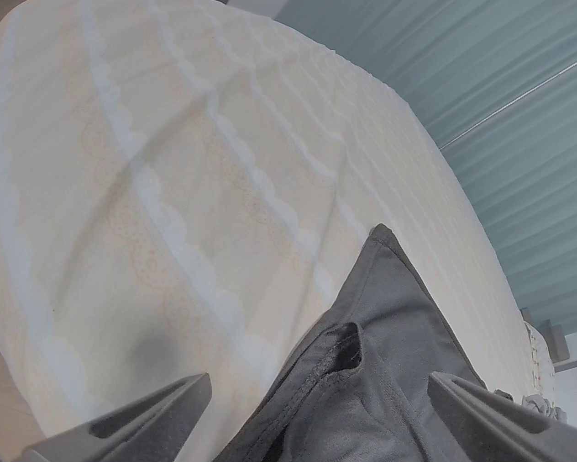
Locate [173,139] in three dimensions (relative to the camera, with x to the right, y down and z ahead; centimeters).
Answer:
(-7.7, -6.1, 14.9)

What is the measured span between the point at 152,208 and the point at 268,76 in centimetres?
23.1

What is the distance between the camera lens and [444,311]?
0.278 meters

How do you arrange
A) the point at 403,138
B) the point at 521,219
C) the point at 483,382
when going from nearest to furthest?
the point at 483,382
the point at 403,138
the point at 521,219

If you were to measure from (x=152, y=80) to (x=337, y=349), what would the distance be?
9.42 inches

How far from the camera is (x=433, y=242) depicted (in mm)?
360

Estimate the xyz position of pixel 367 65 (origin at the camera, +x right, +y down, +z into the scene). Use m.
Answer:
(0.493, -1.133, 1.393)

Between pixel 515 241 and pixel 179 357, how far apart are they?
1.851 metres

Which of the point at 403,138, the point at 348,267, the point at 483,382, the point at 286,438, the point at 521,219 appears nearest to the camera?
the point at 286,438

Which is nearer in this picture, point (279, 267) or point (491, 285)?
point (279, 267)

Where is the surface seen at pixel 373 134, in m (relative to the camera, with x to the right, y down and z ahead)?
(0.153, -0.184, 0.414)

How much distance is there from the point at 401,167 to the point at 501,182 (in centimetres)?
128.0

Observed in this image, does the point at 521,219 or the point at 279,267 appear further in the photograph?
the point at 521,219

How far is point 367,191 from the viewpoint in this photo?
0.282 m

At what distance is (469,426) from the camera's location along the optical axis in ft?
0.154

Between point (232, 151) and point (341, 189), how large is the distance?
12.0 cm

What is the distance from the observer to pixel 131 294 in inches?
3.86

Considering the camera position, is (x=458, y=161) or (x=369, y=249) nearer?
(x=369, y=249)

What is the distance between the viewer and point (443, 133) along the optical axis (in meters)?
1.240

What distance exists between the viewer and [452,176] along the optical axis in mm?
953

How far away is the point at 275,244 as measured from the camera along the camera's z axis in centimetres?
15.8

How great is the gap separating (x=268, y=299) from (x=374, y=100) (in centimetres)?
62.0

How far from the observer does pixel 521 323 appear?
82.7 centimetres
